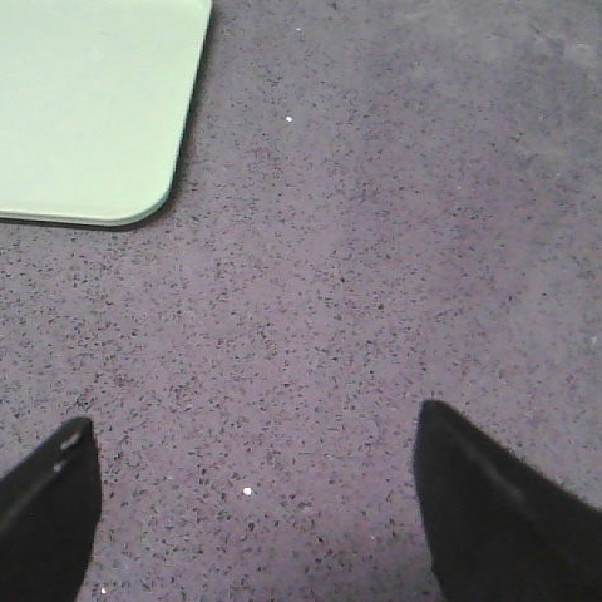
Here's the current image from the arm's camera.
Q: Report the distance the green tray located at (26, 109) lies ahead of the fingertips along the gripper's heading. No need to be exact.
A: Still 36 centimetres.
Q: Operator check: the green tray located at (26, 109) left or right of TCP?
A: Left, that's it.
